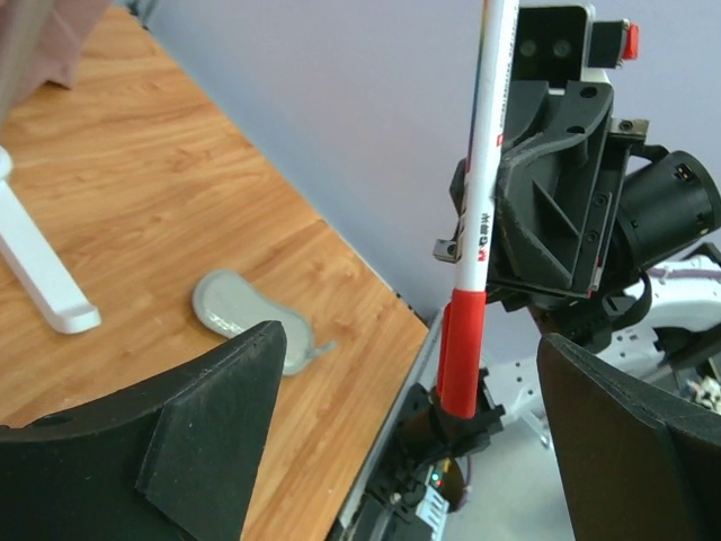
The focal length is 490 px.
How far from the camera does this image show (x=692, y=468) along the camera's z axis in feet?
0.196

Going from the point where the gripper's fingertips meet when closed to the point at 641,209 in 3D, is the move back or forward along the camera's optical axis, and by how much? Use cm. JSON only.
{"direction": "forward", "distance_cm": 12.0}

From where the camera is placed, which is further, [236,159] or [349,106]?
[349,106]

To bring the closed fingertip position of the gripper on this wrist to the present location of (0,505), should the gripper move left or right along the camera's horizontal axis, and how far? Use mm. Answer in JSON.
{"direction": "left", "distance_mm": 53}

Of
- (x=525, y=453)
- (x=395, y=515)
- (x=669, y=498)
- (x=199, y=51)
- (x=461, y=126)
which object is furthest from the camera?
(x=199, y=51)

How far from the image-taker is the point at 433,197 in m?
0.817

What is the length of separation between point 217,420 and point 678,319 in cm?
45.6

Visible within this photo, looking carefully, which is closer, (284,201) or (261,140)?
(284,201)

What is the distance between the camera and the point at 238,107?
876 mm

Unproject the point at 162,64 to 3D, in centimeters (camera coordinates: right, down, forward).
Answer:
(-30.1, -31.5, 77.7)

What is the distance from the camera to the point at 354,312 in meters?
0.722

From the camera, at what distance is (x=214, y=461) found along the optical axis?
3.94 inches

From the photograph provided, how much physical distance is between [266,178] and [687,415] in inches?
29.50

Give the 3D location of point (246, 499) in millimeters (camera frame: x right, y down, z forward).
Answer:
(-28, 56, 120)

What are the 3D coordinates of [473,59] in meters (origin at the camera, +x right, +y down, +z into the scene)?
(0.168, -0.313, 0.707)

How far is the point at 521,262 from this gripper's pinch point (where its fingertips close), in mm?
67

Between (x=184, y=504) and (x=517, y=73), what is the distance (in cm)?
26.1

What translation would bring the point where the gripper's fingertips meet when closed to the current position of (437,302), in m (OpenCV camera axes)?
(0.130, 0.040, 0.749)

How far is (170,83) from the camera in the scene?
76.0 cm

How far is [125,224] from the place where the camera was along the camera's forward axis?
1.828 feet

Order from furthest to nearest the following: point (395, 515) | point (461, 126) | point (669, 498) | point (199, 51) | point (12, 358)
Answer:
point (199, 51) > point (461, 126) > point (395, 515) > point (12, 358) > point (669, 498)

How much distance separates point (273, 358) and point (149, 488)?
6.3 centimetres

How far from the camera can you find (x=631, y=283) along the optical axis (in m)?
0.304

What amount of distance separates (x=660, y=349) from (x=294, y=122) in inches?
25.92

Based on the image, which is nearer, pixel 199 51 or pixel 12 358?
pixel 12 358

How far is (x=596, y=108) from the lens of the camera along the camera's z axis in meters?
0.209

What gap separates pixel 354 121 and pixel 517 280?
2.148 ft
